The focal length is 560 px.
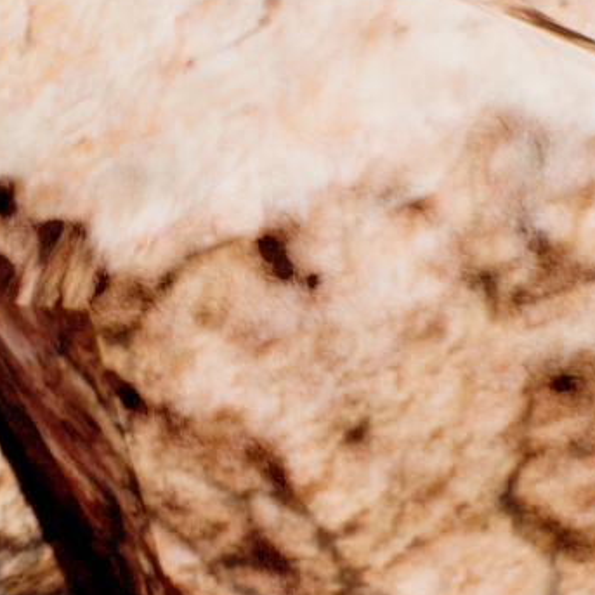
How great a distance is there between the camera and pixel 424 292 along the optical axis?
11.0 ft

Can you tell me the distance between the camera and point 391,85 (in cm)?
308

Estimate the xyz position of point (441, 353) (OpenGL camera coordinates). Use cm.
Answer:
(80, -31, -346)

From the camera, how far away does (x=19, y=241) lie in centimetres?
394

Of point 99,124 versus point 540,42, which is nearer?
point 540,42

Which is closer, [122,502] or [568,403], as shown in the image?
[568,403]

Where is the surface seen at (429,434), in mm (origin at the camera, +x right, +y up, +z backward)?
(754, -813, -3621)

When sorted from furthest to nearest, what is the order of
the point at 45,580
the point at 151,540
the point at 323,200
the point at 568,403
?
1. the point at 45,580
2. the point at 151,540
3. the point at 568,403
4. the point at 323,200

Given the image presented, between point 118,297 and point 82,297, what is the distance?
0.89ft

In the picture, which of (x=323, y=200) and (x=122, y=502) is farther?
(x=122, y=502)

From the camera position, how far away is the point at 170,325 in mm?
3199

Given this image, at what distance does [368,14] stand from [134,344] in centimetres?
231

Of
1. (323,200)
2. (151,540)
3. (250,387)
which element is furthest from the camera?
(151,540)

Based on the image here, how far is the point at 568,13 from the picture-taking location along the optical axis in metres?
5.16

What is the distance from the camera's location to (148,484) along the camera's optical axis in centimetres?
371

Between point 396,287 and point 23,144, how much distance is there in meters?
3.03

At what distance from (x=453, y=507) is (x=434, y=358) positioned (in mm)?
1023

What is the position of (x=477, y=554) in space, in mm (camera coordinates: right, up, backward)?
(1095, -1617, -3933)

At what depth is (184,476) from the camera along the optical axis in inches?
144

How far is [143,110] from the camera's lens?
143 inches

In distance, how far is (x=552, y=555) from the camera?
400cm

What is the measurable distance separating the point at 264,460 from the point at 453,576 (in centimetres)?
148

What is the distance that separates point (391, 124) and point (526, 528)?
2666mm
